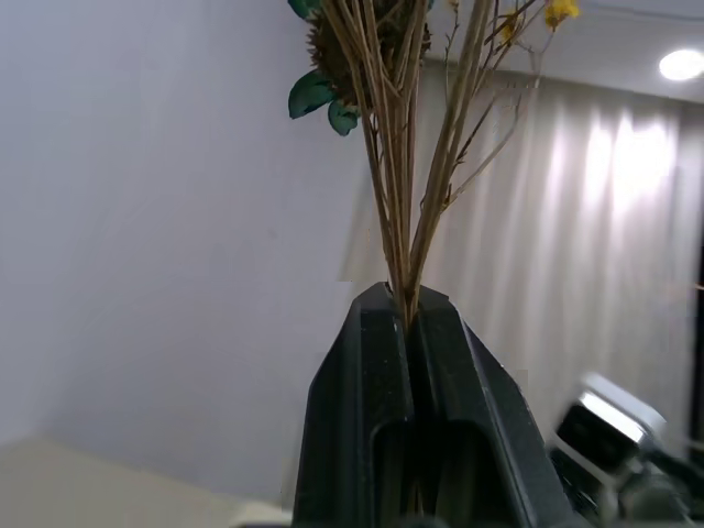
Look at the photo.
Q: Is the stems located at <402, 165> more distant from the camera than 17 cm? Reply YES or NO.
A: NO
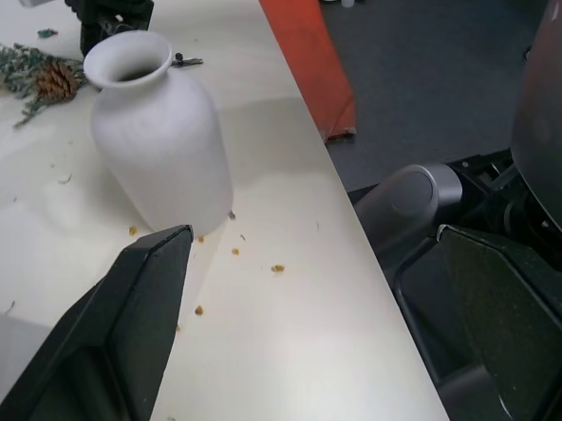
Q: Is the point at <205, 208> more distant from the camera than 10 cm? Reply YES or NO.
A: YES
